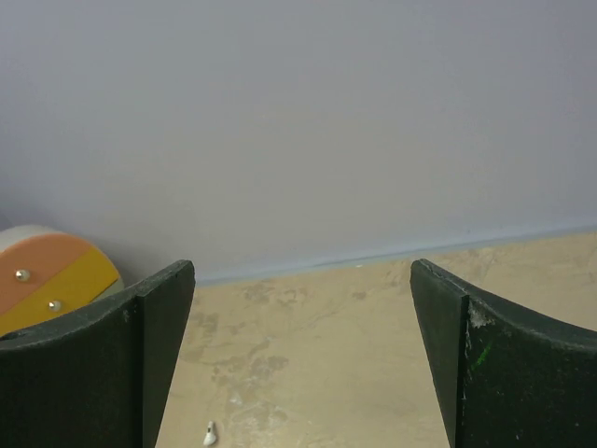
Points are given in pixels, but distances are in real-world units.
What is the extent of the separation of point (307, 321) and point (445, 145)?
335mm

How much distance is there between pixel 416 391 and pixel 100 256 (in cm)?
59.2

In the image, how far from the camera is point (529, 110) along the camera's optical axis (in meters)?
0.463

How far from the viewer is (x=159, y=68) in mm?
521

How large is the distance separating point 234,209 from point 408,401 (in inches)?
16.14

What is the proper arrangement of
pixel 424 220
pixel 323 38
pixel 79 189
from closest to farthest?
pixel 323 38 < pixel 424 220 < pixel 79 189

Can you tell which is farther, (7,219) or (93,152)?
(7,219)

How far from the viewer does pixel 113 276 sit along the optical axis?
0.705 m

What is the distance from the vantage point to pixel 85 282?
66.6 cm

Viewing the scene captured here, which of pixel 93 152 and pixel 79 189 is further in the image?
pixel 79 189

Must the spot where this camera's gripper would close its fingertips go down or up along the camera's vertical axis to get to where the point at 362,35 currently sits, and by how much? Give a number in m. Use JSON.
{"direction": "up", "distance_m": 0.254}

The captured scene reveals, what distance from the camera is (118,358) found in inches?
3.52

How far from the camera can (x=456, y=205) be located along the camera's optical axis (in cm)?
56.5

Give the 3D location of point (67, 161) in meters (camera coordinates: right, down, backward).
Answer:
(-0.431, -0.124, -0.659)

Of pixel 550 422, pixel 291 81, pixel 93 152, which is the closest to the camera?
pixel 550 422

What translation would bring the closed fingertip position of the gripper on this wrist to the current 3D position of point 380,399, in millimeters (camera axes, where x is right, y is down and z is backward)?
(92, 191, -291)

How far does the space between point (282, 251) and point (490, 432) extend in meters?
0.612

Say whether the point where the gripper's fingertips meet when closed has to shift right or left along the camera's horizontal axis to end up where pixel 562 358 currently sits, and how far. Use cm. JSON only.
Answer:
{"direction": "right", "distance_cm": 4.6}

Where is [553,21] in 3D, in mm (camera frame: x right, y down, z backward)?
(277, -231, -403)

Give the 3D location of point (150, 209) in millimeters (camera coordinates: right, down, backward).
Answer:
(-292, -37, -693)

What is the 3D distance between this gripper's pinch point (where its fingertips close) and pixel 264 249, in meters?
0.555

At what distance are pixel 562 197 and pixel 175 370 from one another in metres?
0.652

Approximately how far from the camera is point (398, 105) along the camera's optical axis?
490 millimetres

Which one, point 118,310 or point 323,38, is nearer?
point 118,310

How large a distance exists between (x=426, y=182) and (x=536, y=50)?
0.682ft

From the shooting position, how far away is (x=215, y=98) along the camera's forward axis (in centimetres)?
53.2

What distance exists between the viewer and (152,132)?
0.587 metres
